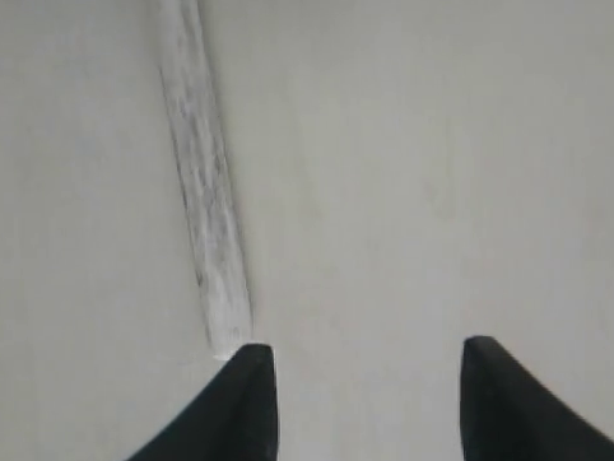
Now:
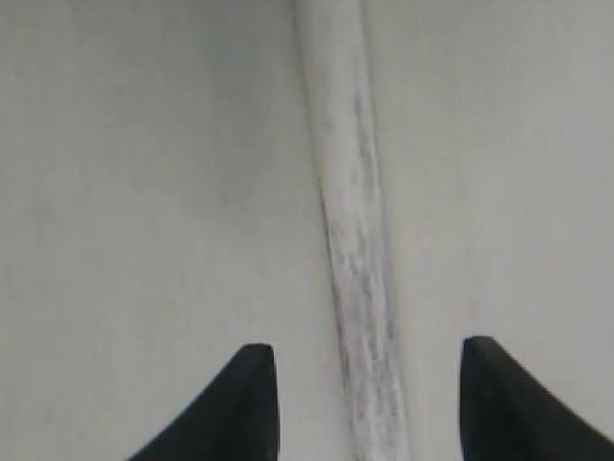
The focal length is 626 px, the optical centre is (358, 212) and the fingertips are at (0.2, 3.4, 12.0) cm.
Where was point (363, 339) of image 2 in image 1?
[194, 170]
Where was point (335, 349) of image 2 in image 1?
[177, 179]
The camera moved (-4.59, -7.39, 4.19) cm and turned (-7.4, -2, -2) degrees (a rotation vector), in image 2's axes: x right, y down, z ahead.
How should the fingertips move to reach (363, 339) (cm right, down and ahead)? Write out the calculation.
Match in image 1: (194, 170)
Lens distortion: small
Without the rotation = (194, 170) rotated by (7.4, 2, 2) degrees = (217, 83)
Parallax in y = 83 - 339 = -256 px
Pixels from centre = 83 - 212 = -129 px
Depth = (focal length * move down - pixels from centre * move ahead) / parallax = (626 * (-7.39) - (-129) * 4.19) / (-256) = (-4626.14 - (-540.51)) / (-256) = -4085.63 / (-256) = 16.0 cm
Right of the camera = (x - centre x) * depth / focal length = (363 - 358) * 16.0 / 626 = 0.1 cm
Down from the camera = (y - centre y) * depth / focal length = (339 - 212) * 16.0 / 626 = 3.2 cm
Offset = (right, down, depth) - fingertips = (0.1, 3.2, 16.0) - (0.2, 3.4, 12.0) = (-0.1, -0.2, 4.0) cm
If I closed now, would that point be between the fingertips? no
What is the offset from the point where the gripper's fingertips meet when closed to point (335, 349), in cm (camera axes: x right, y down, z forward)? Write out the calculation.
Match in image 1: (177, 179)
Lens distortion: small
Without the rotation = (177, 179) rotated by (7.4, 2, 2) degrees = (200, 92)
Parallax in y = 92 - 349 = -257 px
Pixels from centre = 92 - 212 = -120 px
Depth = (focal length * move down - pixels from centre * move ahead) / parallax = (626 * (-7.39) - (-120) * 4.19) / (-257) = (-4626.14 - (-502.8)) / (-257) = -4123.34 / (-257) = 16.0 cm
Right of the camera = (x - centre x) * depth / focal length = (335 - 358) * 16.0 / 626 = -0.6 cm
Down from the camera = (y - centre y) * depth / focal length = (349 - 212) * 16.0 / 626 = 3.5 cm
Offset = (right, down, depth) - fingertips = (-0.6, 3.5, 16.0) - (0.2, 3.4, 12.0) = (-0.8, 0.1, 4.0) cm
If I closed now, would that point be between the fingertips? no
